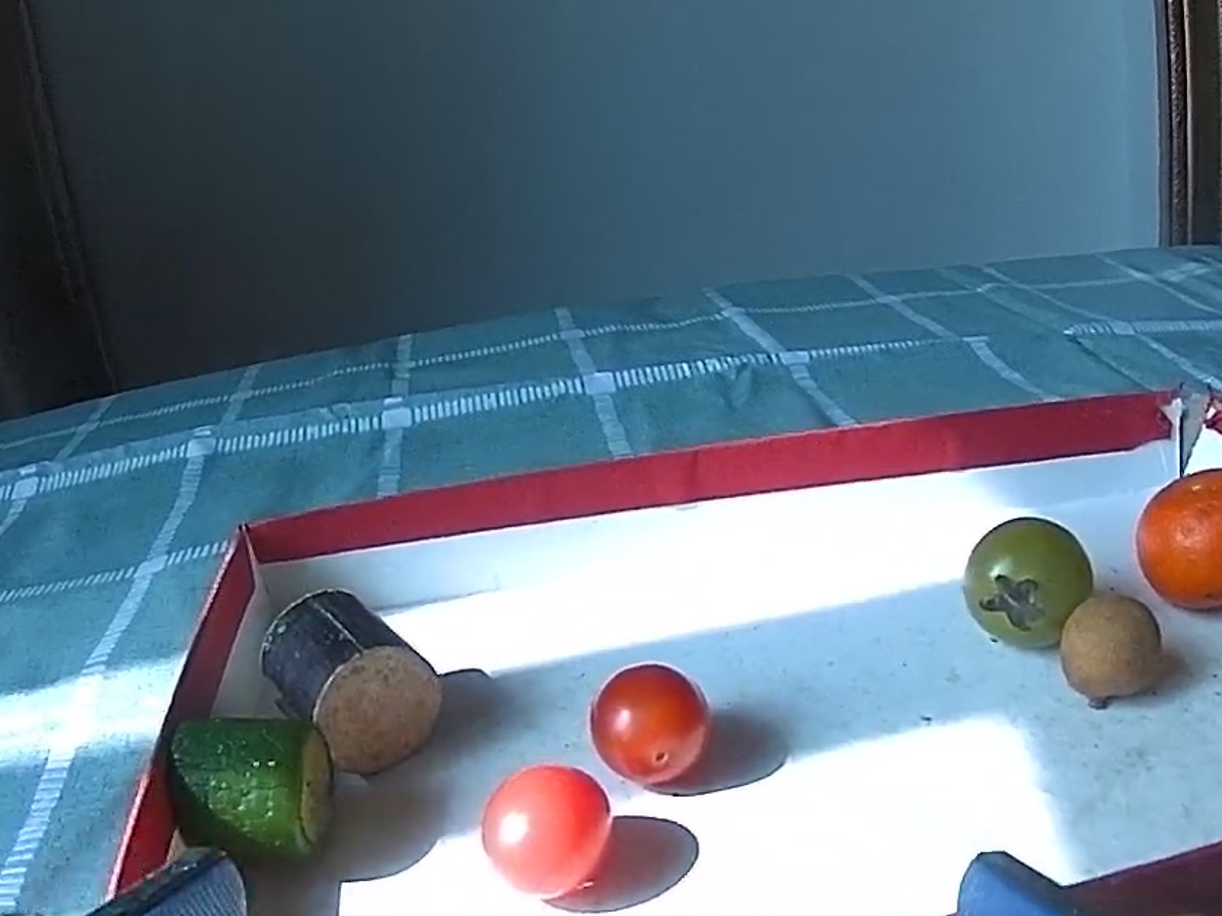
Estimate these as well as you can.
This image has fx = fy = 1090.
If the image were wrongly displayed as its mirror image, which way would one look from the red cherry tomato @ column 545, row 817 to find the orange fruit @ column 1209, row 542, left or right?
left

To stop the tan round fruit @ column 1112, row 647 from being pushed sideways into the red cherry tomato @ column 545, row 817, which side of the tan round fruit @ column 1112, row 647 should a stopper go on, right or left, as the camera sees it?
left

